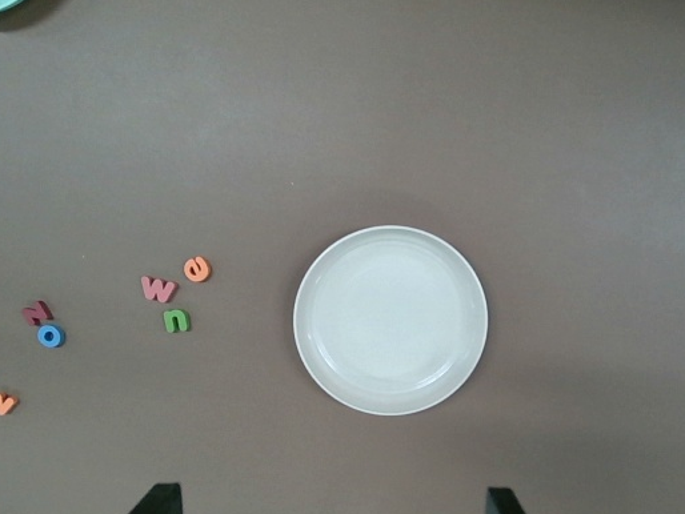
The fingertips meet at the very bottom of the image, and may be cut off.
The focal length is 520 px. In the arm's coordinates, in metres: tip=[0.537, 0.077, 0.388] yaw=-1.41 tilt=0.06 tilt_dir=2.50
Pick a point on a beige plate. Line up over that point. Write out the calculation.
Beige plate: at (391, 321)
Where the gripper would land: (373, 310)
Gap right in the picture ≈ 0.018 m
Gap up in the picture ≈ -0.012 m
Picture right, in the arm's axes = (cos(yaw), sin(yaw)) = (cos(-1.41), sin(-1.41)) = (0.160, -0.987)
Picture up, in the arm's axes = (-sin(yaw), cos(yaw)) = (0.987, 0.160)
Move = gap right · picture right + gap up · picture up = 0.018 · (0.160, -0.987) + (-0.012) · (0.987, 0.160) = (-0.009, -0.020) m
Goal = tip + move = (0.537, 0.077) + (-0.009, -0.020) = (0.528, 0.057) m
Length of the move = √((-0.009)² + (-0.020)²) = 0.022 m
Lined up before the move (within 0.02 m)? 0.022 ≥ 0.02, so no
